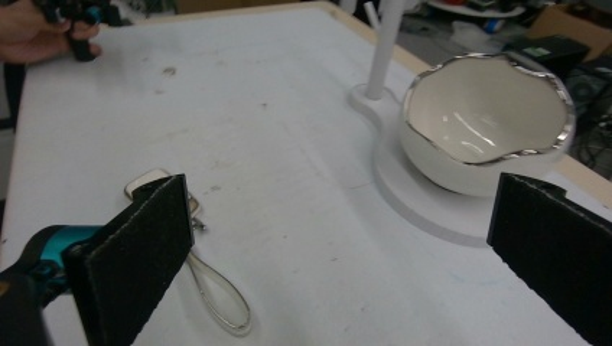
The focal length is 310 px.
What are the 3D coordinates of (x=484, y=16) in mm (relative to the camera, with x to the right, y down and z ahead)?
(1323, -1157, 2307)

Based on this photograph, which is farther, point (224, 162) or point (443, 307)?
point (224, 162)

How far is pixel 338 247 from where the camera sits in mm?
258

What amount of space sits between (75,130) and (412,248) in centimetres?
36.2

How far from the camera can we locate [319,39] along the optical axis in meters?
0.553

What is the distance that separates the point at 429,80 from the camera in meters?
0.294

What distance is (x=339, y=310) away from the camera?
0.727ft

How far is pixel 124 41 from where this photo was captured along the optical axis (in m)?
0.495

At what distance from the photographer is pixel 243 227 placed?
26.5cm

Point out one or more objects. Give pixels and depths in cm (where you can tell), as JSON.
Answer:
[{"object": "fob", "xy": [140, 180]}, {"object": "bowl", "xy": [482, 121], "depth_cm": 31.1}]

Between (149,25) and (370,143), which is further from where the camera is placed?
(149,25)

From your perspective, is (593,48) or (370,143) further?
(593,48)

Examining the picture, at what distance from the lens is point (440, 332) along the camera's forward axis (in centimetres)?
21.6

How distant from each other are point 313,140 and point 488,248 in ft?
0.649

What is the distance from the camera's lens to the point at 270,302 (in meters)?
0.222

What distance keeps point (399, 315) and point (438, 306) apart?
31 millimetres

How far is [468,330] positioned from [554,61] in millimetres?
1606

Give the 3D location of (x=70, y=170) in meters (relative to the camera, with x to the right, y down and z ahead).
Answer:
(-0.224, -0.002, 0.295)
